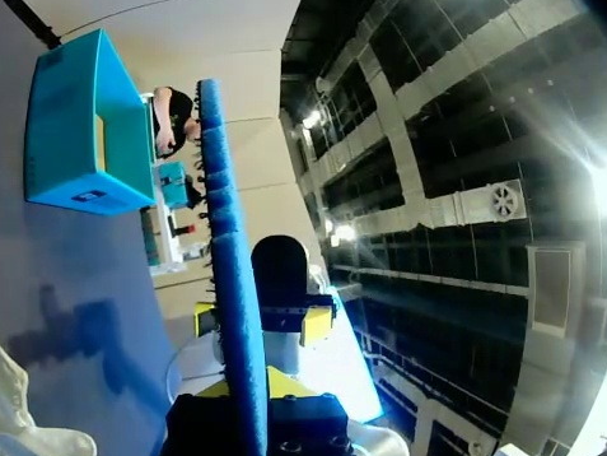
What distance separates the point at (274, 149) from the camera? Use feet.
=> 8.9 ft
What distance separates the point at (325, 93) from the camera? Use feet.
=> 18.0 ft
What distance separates the point at (299, 36) from the camera? Use feet.
=> 14.9 ft
What distance separates the point at (438, 357) from the camera? Use feet.
=> 13.4 ft
